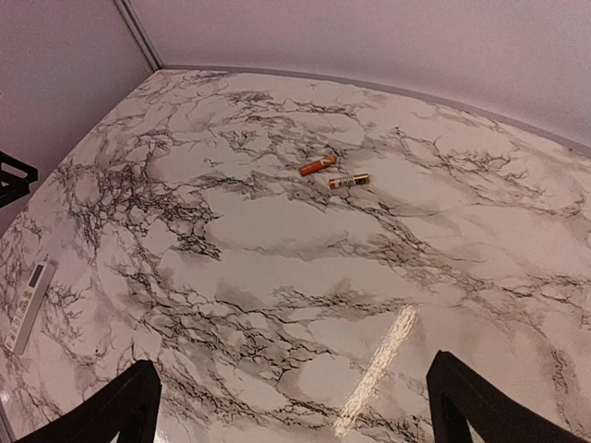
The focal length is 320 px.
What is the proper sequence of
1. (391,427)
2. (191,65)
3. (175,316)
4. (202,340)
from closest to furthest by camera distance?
(391,427) < (202,340) < (175,316) < (191,65)

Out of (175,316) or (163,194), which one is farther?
(163,194)

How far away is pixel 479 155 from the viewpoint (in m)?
0.318

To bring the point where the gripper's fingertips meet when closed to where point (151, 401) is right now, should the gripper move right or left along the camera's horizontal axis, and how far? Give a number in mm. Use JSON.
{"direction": "left", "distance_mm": 47}

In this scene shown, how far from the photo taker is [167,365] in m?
0.273

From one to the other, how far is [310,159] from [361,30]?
0.725 feet

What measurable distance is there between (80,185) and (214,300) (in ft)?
1.306

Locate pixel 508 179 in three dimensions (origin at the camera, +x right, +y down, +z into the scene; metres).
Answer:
(0.242, -0.044, 0.290)

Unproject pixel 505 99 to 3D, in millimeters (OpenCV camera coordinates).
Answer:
(296, -163, 343)

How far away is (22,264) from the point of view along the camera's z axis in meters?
0.431

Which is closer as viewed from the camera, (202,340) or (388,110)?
(202,340)

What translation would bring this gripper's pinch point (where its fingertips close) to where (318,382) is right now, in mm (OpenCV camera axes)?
(22, 81, 141)

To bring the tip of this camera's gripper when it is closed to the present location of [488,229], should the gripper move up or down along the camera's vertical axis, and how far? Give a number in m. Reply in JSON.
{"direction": "up", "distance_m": 0.041}

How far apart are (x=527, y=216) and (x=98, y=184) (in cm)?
61.8

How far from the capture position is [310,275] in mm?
293

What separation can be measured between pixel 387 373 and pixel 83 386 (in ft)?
1.061

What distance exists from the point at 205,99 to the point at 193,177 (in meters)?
0.204

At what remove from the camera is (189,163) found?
43.7 cm

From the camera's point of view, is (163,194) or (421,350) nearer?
(421,350)

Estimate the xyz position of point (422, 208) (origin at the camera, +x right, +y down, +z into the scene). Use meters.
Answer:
(0.135, -0.011, 0.301)

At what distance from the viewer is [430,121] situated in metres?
0.367

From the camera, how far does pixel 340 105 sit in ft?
1.399

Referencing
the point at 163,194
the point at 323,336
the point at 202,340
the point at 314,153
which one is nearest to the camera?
the point at 323,336

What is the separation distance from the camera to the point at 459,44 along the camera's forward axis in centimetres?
32.9

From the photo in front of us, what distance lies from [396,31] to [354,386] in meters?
0.429

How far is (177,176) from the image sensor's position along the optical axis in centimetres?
42.8

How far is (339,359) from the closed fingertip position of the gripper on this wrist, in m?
0.166
